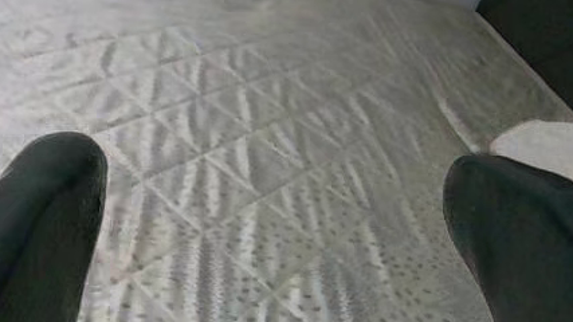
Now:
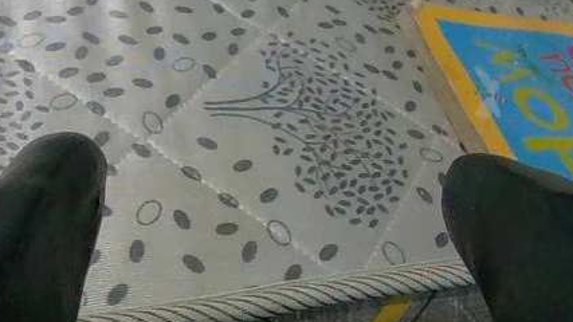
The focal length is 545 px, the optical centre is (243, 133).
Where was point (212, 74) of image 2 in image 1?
out of view
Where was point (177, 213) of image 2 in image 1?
out of view
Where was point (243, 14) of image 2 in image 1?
out of view
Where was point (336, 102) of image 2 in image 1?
out of view
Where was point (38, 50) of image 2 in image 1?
out of view
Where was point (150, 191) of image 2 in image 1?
out of view
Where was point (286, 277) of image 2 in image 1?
out of view
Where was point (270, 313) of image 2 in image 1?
out of view
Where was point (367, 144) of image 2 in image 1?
out of view
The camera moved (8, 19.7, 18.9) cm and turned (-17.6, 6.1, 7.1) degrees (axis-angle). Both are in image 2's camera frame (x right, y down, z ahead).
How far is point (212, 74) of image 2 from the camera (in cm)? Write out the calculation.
In image 1: out of view, so can't triangulate
Estimated depth ≈ 25.4 cm
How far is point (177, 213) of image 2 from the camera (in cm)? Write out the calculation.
In image 1: out of view, so can't triangulate
Estimated depth ≈ 20.6 cm
